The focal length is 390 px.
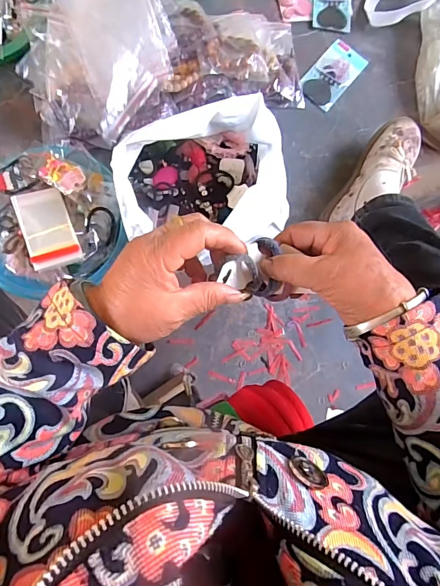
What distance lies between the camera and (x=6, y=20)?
61.1cm

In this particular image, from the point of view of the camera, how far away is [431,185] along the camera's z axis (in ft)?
2.41

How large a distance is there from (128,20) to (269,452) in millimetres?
606

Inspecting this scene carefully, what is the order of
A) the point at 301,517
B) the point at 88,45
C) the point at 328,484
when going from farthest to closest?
the point at 88,45 > the point at 328,484 > the point at 301,517

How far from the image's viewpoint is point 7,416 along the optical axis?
0.855 feet

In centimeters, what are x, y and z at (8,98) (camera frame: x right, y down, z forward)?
(-36.1, -33.4, 67.0)

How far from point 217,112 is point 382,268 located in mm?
390

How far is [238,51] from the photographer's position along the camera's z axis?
24.81 inches

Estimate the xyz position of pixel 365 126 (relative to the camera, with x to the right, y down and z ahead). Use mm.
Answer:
(273, -313, 728)

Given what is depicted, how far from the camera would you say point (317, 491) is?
22.2cm

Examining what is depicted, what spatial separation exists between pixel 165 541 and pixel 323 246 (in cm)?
23.2

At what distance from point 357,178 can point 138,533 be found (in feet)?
2.13

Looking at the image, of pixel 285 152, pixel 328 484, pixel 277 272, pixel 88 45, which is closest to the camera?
pixel 328 484

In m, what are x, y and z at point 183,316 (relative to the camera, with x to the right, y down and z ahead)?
(-0.025, 0.017, 0.277)

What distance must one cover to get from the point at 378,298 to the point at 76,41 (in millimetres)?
580

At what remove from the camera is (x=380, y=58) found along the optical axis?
0.74 m

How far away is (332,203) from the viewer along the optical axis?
0.68 metres

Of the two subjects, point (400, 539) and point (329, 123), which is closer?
point (400, 539)

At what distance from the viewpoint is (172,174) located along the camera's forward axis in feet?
2.11

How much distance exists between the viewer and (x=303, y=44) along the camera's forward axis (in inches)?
29.15

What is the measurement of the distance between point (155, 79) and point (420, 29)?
54.3 cm

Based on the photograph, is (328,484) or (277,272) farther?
(277,272)

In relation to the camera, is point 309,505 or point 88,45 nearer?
point 309,505
